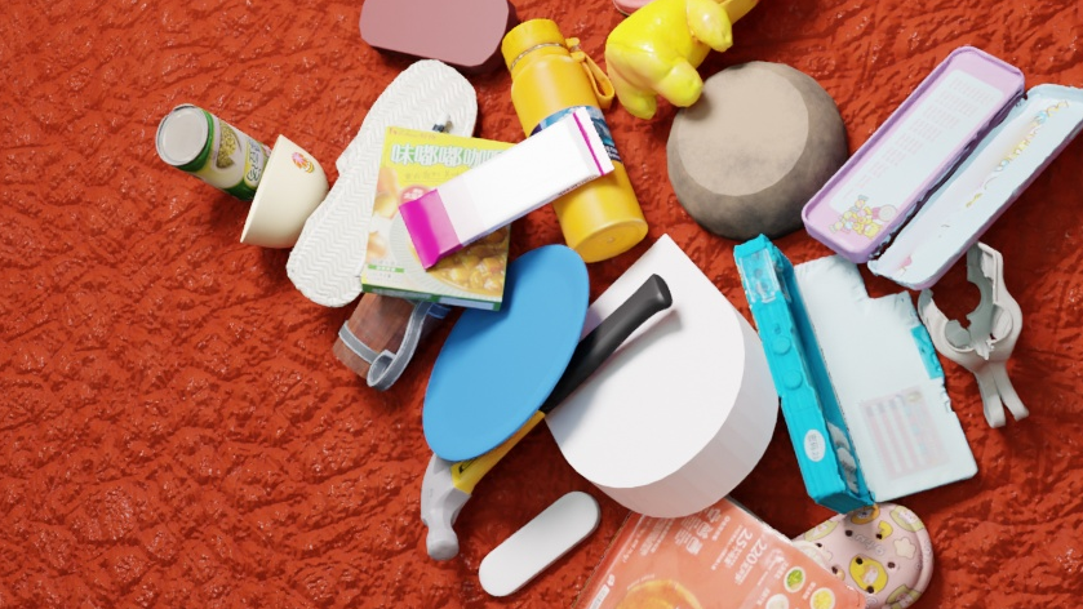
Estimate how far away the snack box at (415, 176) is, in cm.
112.5
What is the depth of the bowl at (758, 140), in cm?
105.4
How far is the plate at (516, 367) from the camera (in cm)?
108.9
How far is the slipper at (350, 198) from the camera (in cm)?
119.2
